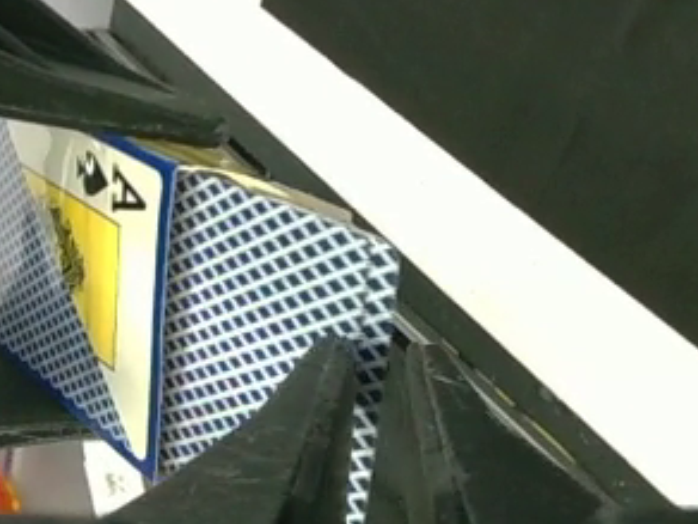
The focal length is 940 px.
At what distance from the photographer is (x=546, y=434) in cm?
39.9

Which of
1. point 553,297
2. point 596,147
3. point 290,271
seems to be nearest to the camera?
point 290,271

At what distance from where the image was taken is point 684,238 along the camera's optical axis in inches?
13.25

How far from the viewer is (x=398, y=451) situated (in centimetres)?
46.7

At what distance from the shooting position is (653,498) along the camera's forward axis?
36.1 centimetres

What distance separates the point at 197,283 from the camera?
0.170m

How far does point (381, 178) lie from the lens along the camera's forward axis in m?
0.460

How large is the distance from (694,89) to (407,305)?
0.180 meters

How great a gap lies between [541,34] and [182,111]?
0.223 meters

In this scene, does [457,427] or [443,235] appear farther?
[443,235]

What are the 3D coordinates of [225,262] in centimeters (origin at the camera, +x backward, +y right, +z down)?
(-16.4, -2.1, 0.0)

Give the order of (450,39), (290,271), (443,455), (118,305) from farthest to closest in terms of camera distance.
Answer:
(450,39) → (118,305) → (290,271) → (443,455)

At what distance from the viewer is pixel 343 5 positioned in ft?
1.532

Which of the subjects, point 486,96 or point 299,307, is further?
point 486,96

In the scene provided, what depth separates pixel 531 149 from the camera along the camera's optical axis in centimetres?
38.6

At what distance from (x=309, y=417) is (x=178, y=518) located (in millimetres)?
31

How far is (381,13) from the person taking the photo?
446mm

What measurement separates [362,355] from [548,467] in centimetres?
5.8

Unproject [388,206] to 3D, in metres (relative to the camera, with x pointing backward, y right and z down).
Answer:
(-0.458, 0.020, -0.027)

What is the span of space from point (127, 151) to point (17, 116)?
22 mm

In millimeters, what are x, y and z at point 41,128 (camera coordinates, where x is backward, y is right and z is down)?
(-202, -65, -28)

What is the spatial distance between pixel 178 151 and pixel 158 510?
108mm

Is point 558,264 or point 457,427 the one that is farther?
point 558,264
